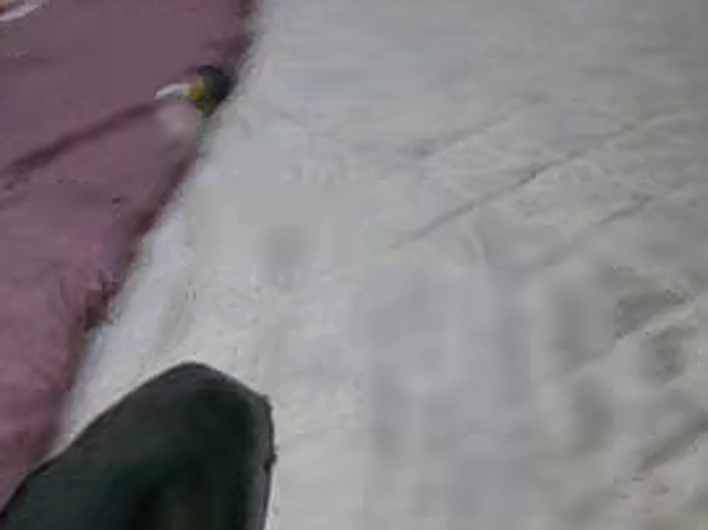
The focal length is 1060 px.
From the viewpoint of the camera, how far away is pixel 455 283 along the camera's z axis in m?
0.75

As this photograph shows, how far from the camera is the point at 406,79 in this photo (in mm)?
1044

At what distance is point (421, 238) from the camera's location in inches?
31.65

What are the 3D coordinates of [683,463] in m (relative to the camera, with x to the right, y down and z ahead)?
(0.187, 0.113, 0.582)

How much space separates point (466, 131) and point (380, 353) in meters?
0.32

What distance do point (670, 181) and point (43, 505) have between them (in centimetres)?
82.8

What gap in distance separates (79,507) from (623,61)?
1.05 m

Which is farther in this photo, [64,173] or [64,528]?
[64,173]

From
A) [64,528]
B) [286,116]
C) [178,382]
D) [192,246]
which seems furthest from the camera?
[286,116]

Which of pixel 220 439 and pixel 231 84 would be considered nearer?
pixel 220 439

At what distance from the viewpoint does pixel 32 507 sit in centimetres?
7.5

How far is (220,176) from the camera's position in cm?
90.8

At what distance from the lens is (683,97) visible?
0.97 m

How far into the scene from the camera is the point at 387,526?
56.8cm

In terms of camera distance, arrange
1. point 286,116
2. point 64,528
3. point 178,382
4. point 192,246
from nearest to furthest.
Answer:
point 64,528
point 178,382
point 192,246
point 286,116

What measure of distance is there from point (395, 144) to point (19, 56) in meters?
0.37

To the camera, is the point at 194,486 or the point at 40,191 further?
the point at 40,191

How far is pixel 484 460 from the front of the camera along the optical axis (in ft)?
1.98

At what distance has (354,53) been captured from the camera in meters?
1.10

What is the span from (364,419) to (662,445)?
179mm

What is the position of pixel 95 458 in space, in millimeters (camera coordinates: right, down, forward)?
(-19, 14, 81)

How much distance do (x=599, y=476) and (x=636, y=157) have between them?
382 millimetres

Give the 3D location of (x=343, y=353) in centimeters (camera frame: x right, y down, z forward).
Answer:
(-0.6, 5.8, 69.7)
